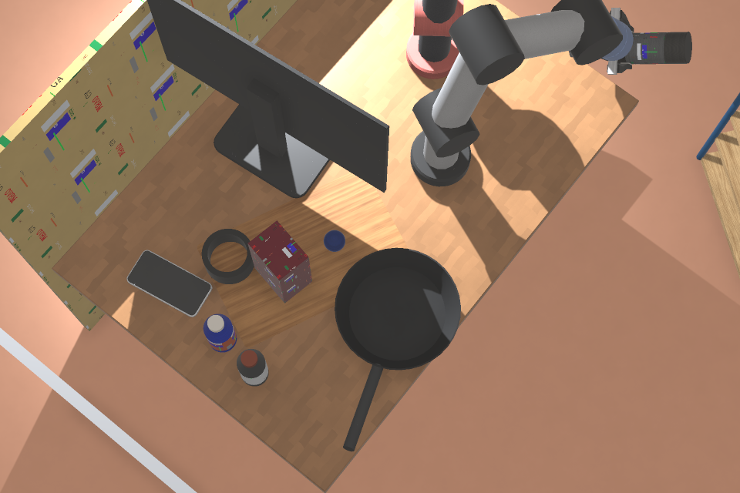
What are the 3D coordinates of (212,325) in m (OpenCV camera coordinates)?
(-0.287, 0.144, 2.312)

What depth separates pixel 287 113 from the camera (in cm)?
235.7

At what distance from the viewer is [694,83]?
11.197ft

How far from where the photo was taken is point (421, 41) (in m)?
2.526

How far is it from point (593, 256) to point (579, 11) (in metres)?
1.193

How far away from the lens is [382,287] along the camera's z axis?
2463 mm

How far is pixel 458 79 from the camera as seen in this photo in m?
2.178

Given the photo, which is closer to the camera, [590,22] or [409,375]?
[590,22]

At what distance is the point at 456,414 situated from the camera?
3143 mm

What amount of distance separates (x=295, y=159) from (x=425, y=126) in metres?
0.317

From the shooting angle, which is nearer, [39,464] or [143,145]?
[143,145]

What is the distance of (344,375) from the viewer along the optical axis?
2.415m

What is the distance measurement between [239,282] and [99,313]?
828 mm

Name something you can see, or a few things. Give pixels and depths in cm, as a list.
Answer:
- monitor (277, 105): 231.4 cm
- box (280, 261): 231.0 cm

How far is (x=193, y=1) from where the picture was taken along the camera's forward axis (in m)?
2.483

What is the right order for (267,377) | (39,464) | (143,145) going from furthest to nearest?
(39,464)
(143,145)
(267,377)

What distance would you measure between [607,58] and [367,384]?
0.749 metres

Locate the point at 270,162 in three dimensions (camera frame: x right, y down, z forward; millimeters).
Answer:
(-198, -168, 2533)
